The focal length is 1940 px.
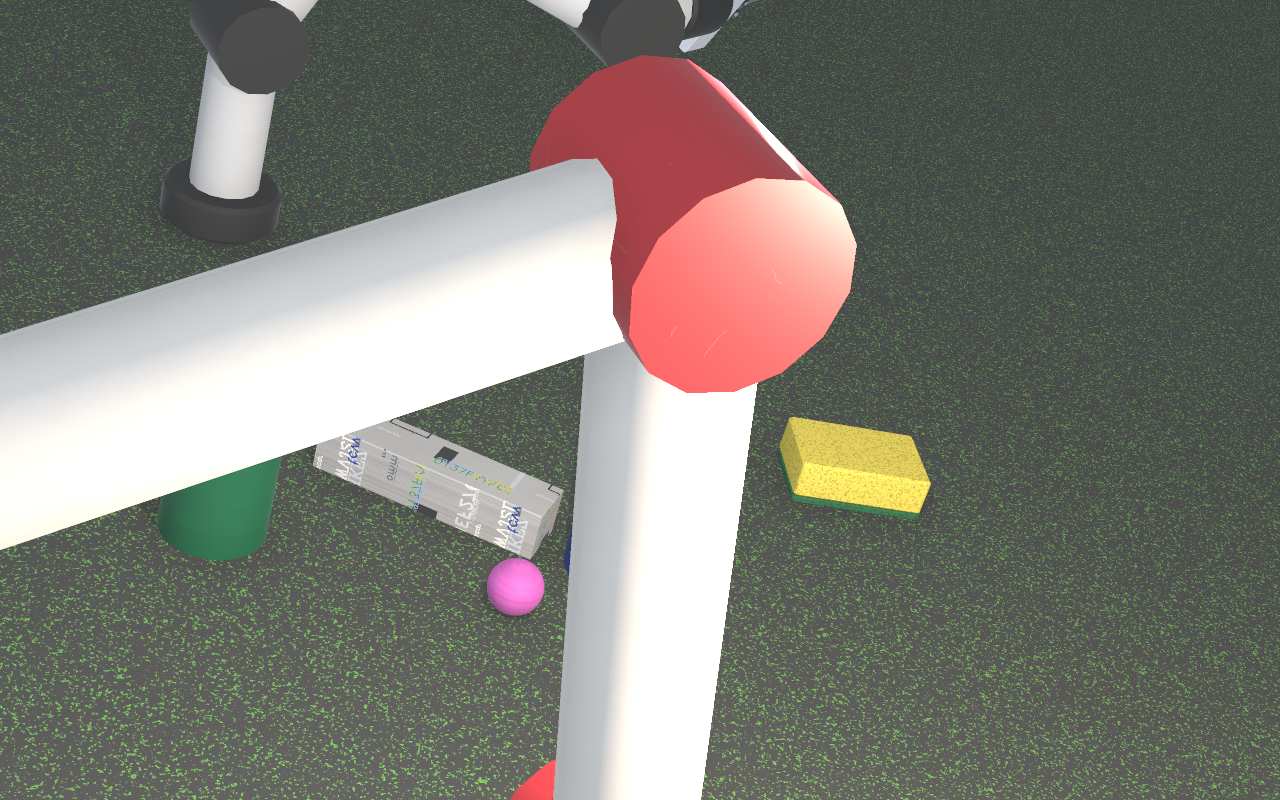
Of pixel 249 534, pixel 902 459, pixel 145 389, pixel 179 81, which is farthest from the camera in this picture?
pixel 179 81

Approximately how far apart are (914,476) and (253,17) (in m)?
0.65

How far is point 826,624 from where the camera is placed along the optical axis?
143.3cm

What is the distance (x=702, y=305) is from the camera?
2.177 ft

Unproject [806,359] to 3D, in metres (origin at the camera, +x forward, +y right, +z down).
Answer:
(1.776, 0.153, -0.037)

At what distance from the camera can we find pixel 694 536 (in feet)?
2.46

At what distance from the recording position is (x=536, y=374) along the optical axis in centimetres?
163.0

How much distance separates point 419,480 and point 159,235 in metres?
0.41

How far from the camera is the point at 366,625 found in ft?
4.25

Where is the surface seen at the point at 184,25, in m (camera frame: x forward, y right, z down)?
(2.052, -0.482, -0.397)

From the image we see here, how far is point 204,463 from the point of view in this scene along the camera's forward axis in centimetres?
63.9

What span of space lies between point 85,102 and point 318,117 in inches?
9.02

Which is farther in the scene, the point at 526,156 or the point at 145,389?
the point at 526,156

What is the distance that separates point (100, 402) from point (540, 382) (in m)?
1.01

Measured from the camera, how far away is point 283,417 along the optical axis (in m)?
0.64

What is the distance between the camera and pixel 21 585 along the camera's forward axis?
1243 mm

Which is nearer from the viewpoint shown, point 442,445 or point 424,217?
point 424,217
